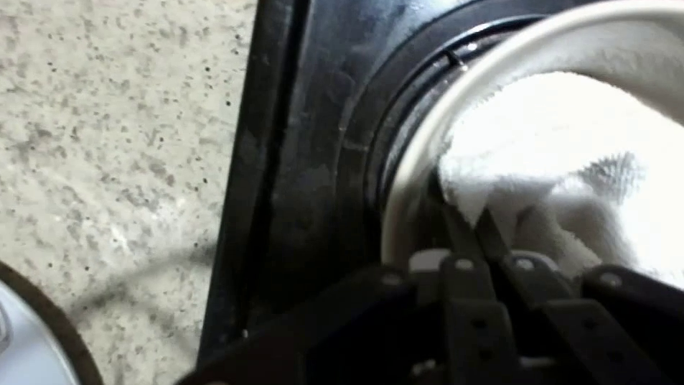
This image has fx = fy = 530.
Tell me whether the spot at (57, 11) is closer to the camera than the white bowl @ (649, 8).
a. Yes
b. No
b
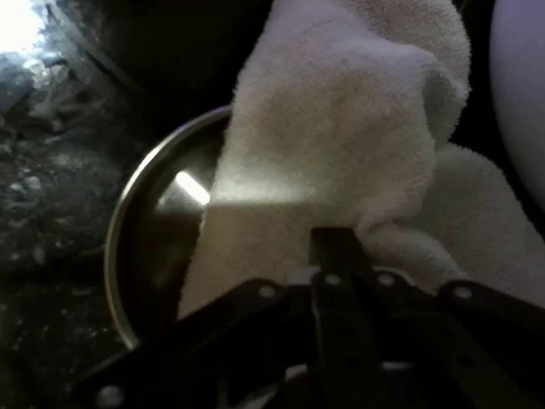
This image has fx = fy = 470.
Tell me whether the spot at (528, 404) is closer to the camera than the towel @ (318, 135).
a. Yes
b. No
a
